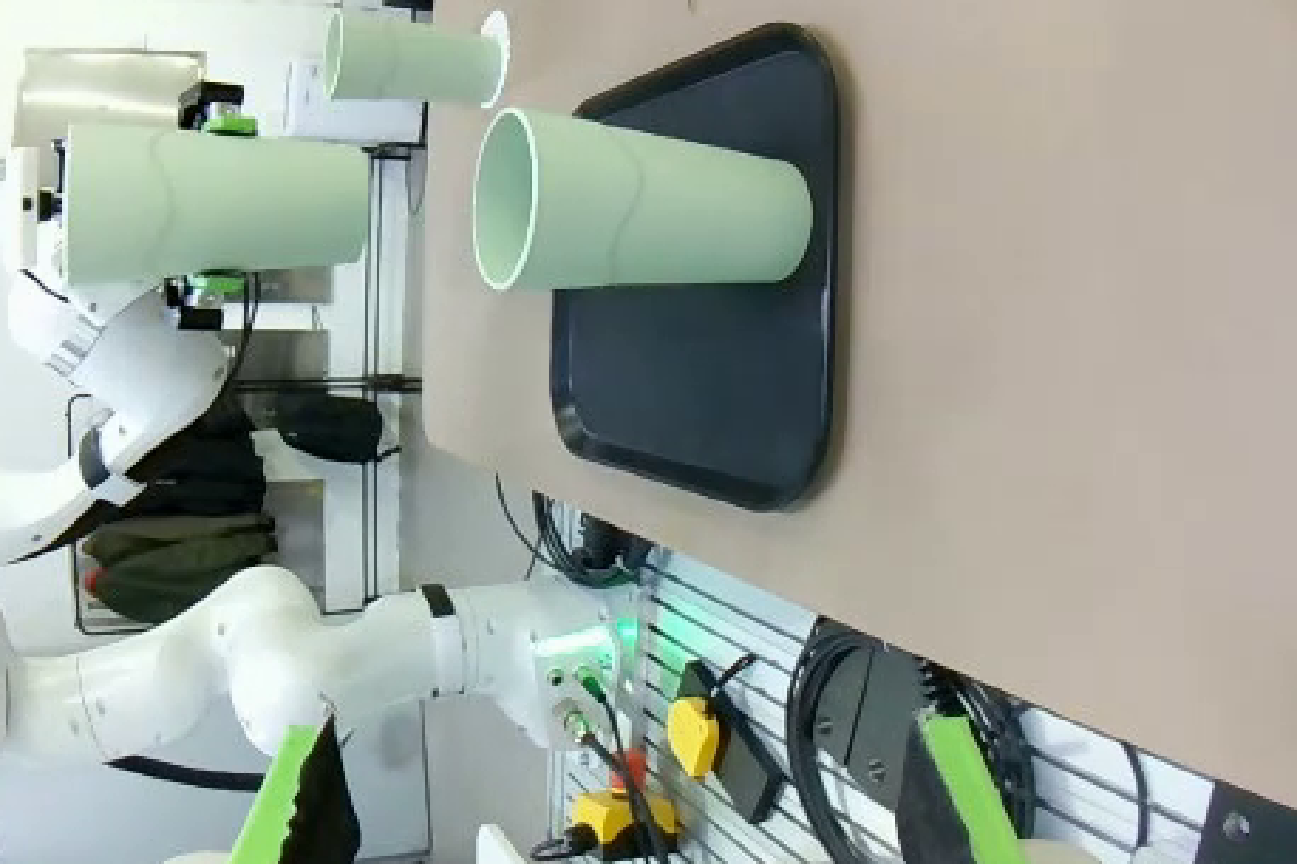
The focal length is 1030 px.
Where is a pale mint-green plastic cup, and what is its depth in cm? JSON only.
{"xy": [584, 205], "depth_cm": 44.8}
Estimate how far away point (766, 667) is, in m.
0.82
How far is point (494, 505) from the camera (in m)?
3.46
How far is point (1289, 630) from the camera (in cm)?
28.2
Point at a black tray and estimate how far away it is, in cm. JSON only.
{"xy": [686, 386], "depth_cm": 63.8}
